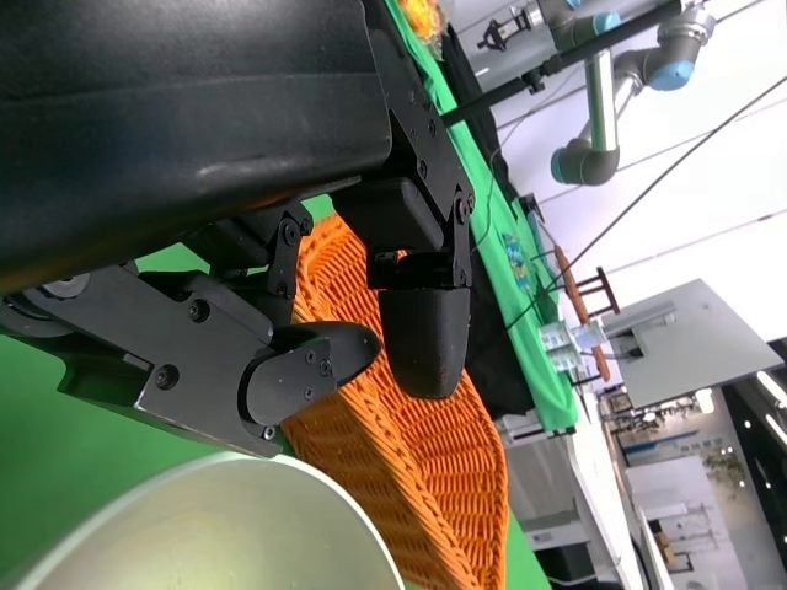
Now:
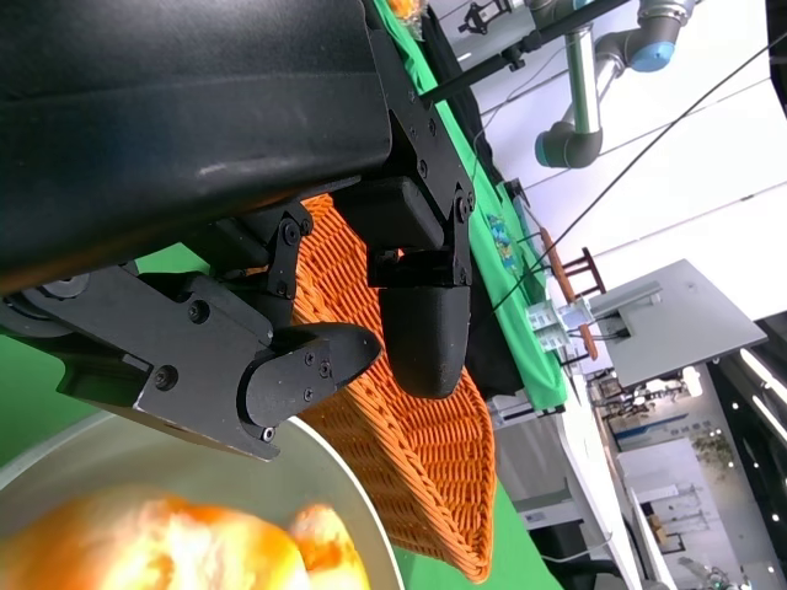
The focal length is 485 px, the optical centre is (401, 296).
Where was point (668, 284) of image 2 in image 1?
[682, 304]
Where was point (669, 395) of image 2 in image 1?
[680, 411]
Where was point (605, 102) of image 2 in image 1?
[623, 120]
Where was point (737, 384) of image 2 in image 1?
[750, 402]
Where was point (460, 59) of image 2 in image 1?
[478, 75]
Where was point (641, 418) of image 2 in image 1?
[650, 433]
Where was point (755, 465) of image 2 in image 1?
[767, 485]
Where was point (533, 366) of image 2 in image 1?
[543, 386]
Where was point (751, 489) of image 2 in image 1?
[763, 510]
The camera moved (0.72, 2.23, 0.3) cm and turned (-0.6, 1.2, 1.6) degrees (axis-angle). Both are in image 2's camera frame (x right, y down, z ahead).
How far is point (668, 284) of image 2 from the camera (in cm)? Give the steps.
Same point in image 1: (682, 304)
Lens distortion: small
With the camera's turn undone = (682, 304) rotated by (0.6, -1.2, -1.6) degrees = (669, 291)
Shift in y = 291 − 284 = 7 px, too small to triangulate
Depth by eye ≈ 144.9 cm
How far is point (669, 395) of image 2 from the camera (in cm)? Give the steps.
Same point in image 1: (680, 411)
Lens distortion: small
With the camera's turn undone = (680, 411) rotated by (0.6, -1.2, -1.6) degrees = (669, 397)
Shift in y = 397 − 395 = 2 px, too small to triangulate
Depth by eye ≈ 488.3 cm
